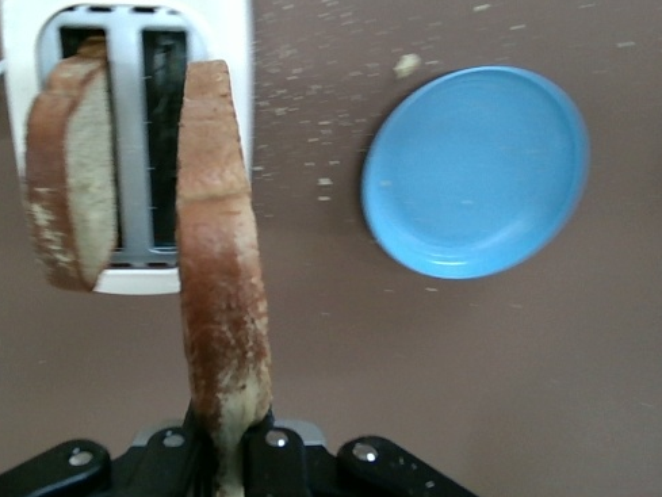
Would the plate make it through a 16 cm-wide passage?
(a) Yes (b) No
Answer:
b
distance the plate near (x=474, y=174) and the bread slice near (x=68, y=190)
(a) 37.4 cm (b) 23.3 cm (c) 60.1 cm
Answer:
a
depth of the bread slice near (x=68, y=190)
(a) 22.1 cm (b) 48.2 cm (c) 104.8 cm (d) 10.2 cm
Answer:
a
